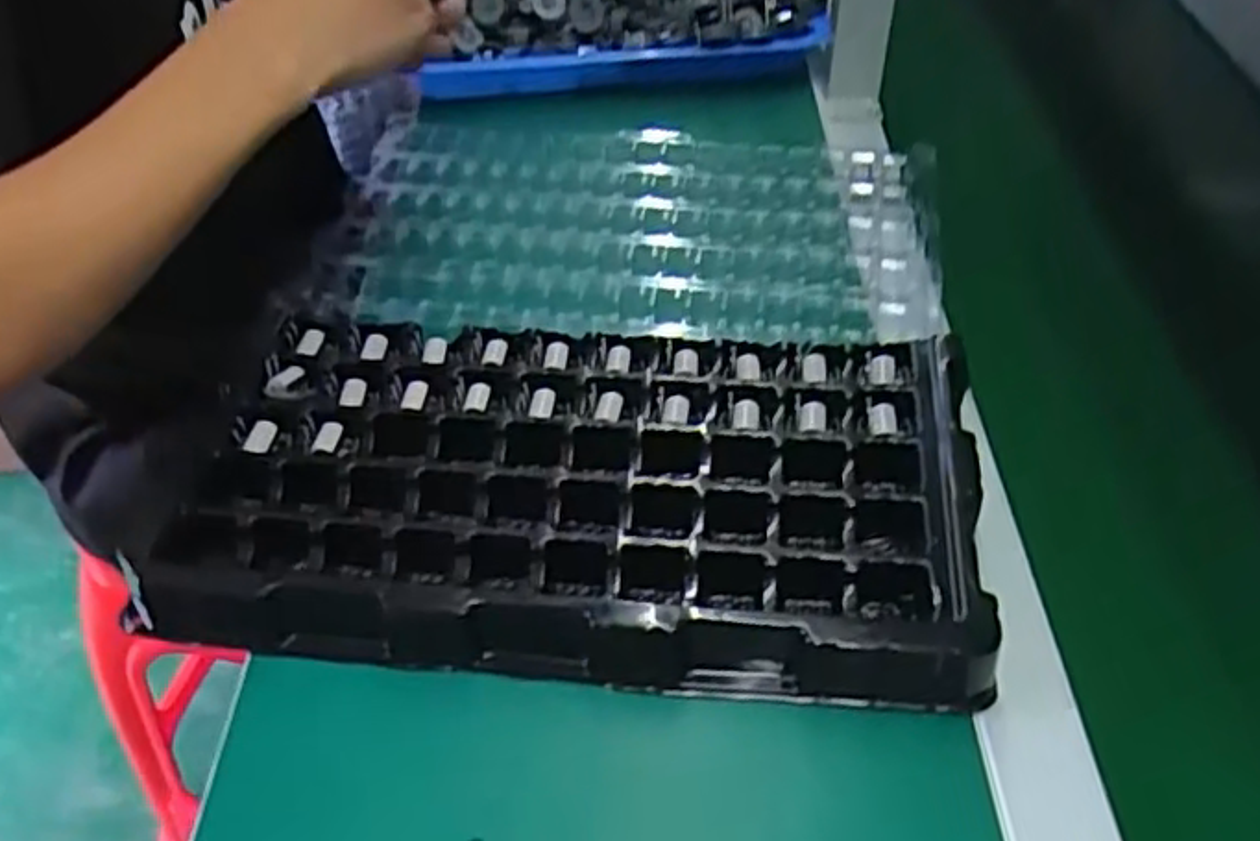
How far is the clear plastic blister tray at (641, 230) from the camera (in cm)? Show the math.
Opposite edges: (341, 266), (940, 290)
True size: about 37.1 cm
Size in the image = sqrt((940 - 341)^2 + (290 - 266)^2) = 599 px
Focal length: about 1060 px
Depth = focal length * true size / size in the image = 1060 * 37.1 / 599 = 65.7 cm
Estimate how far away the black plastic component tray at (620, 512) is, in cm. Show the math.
Opposite edges: (137, 571), (996, 603)
True size: about 39.3 cm
Size in the image = sqrt((996 - 137)^2 + (603 - 571)^2) = 860 px
Depth = focal length * true size / size in the image = 1060 * 39.3 / 860 = 48.4 cm
